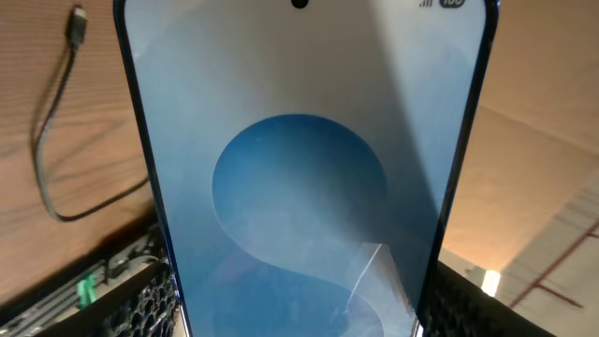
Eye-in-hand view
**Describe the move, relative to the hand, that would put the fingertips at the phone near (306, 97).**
Relative to the jaws and in their own frame, the phone near (306, 97) is 0.002 m to the right, 0.056 m up and 0.002 m back.

